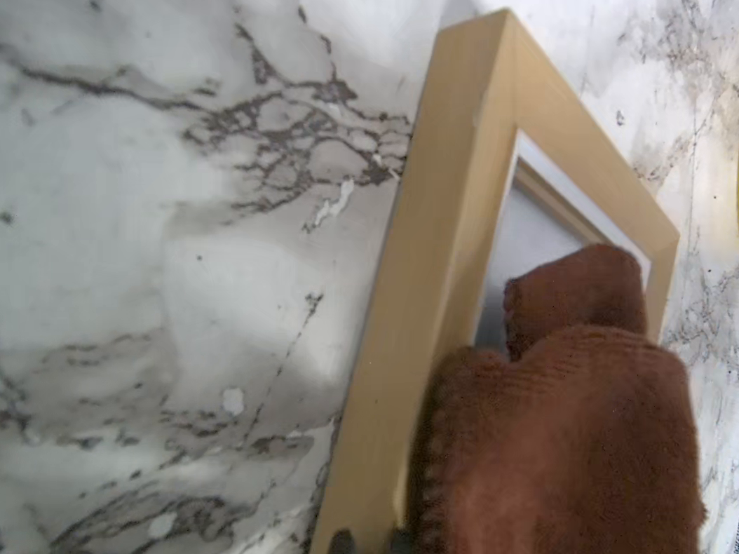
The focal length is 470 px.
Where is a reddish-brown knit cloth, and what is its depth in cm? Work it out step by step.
Location: (560, 511)
Edge pixels: (423, 473), (697, 473)
Size in the image = 697 − 423 = 274 px
Real size ≈ 5.7 cm
Distance = focal length × real size / size in the image = 470 × 5.7 / 274 = 9.8 cm
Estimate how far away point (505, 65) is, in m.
0.103
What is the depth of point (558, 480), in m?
0.096
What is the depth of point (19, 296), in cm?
7.0
